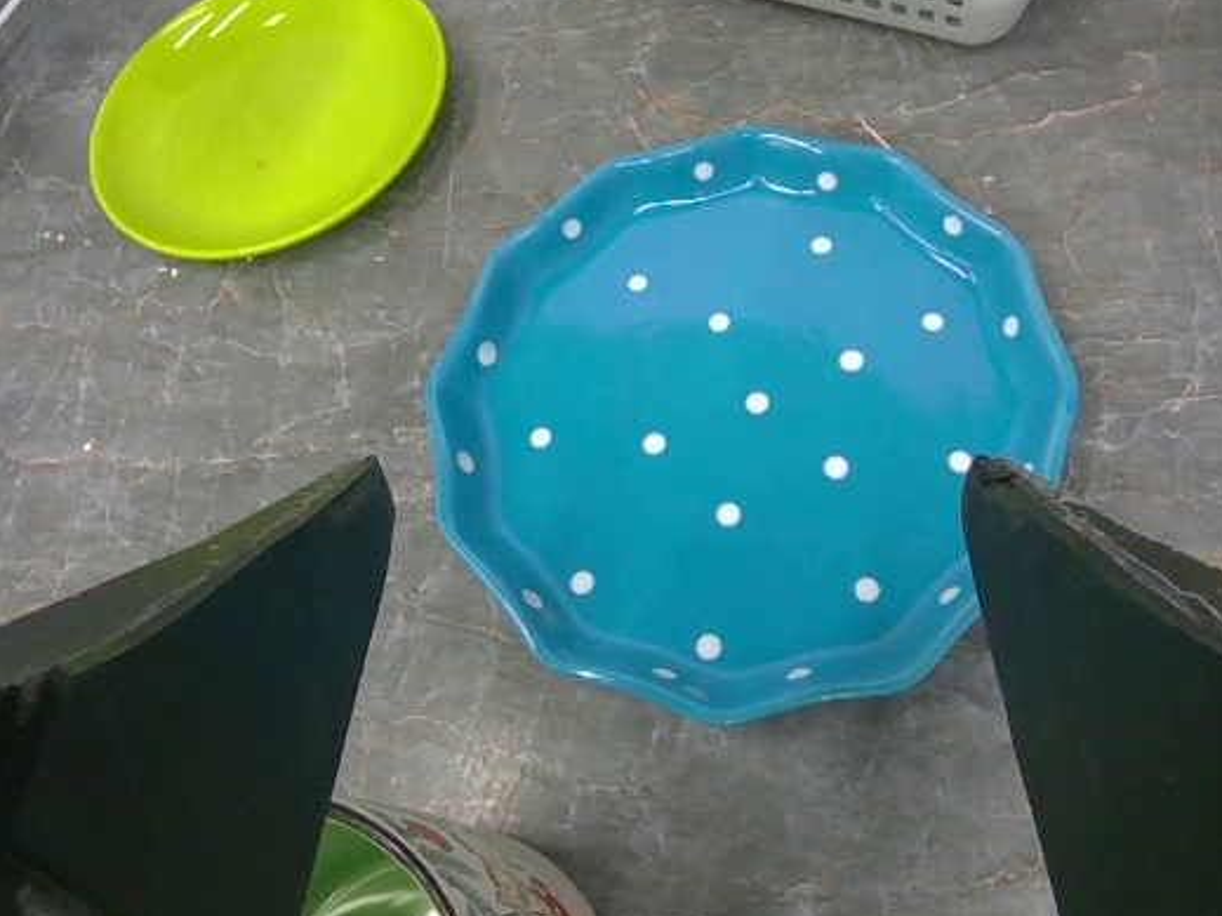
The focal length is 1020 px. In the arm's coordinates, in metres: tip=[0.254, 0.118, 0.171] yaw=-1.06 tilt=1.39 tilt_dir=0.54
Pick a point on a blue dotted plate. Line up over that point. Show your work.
Blue dotted plate: at (752, 422)
Spot straight below the gripper: (757, 683)
Error right in the image ≈ 0.000 m
Error up in the image ≈ 0.081 m
Image right, in the arm's axes = (cos(yaw), sin(yaw)) = (cos(-1.06), sin(-1.06)) = (0.489, -0.872)
Image up, in the arm's axes = (-sin(yaw), cos(yaw)) = (0.872, 0.489)
Move = error right × image right + error up × image up = 0.000 × (0.489, -0.872) + 0.081 × (0.872, 0.489) = (0.071, 0.040) m
Goal = tip + move = (0.254, 0.118) + (0.071, 0.040) = (0.325, 0.158) m
Length of the move = √(0.071² + 0.040²) = 0.081 m
Lined up to begin with (within 0.02 m)? 0.081 ≥ 0.02, so no
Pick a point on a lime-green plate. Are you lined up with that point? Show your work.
Lime-green plate: at (269, 104)
Spot straight below the gripper: (757, 683)
Error right in the image ≈ -0.196 m
Error up in the image ≈ 0.241 m
Image right, in the arm's axes = (cos(yaw), sin(yaw)) = (cos(-1.06), sin(-1.06)) = (0.489, -0.872)
Image up, in the arm's axes = (-sin(yaw), cos(yaw)) = (0.872, 0.489)
Move = error right × image right + error up × image up = -0.196 × (0.489, -0.872) + 0.241 × (0.872, 0.489) = (0.114, 0.289) m
Goal = tip + move = (0.254, 0.118) + (0.114, 0.289) = (0.368, 0.407) m
Length of the move = √(0.114² + 0.289²) = 0.311 m
Lined up (within 0.02 m)? 0.311 ≥ 0.02, so no
